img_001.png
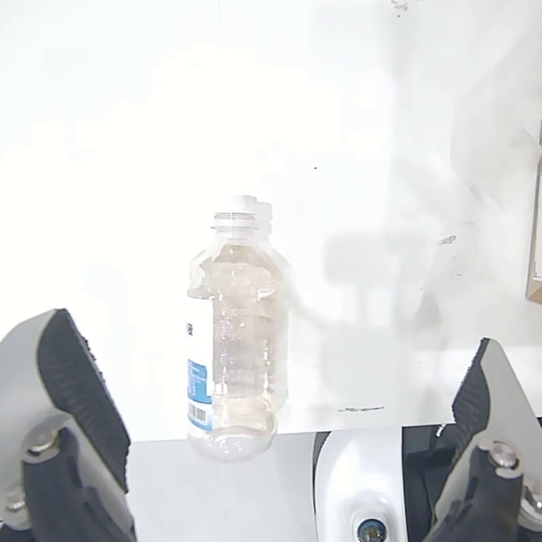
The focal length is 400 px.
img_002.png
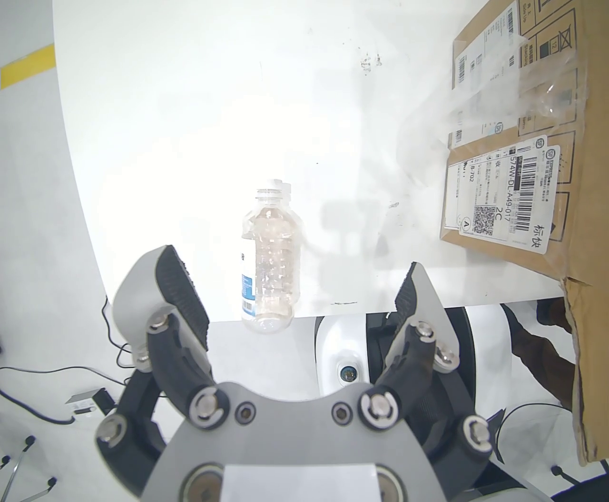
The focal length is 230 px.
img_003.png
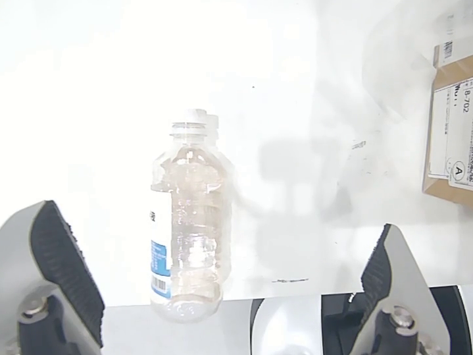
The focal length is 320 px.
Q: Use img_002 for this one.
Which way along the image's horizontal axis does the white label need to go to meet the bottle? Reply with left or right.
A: left
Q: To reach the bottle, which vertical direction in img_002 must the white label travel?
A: down
